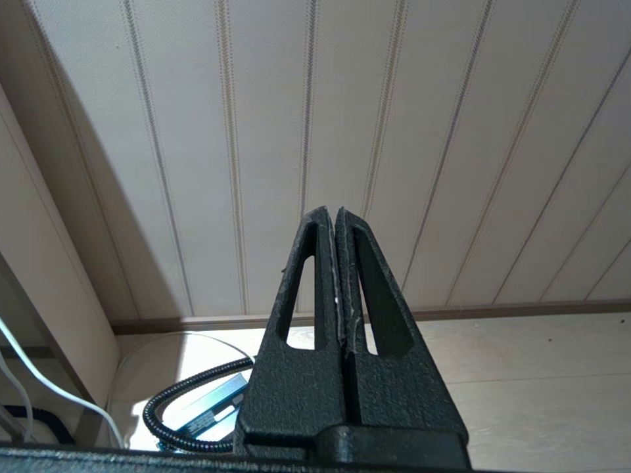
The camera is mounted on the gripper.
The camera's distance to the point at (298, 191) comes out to 70.6 centimetres.
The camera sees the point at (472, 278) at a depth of 86.8 centimetres.
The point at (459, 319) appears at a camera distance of 89.2 centimetres.
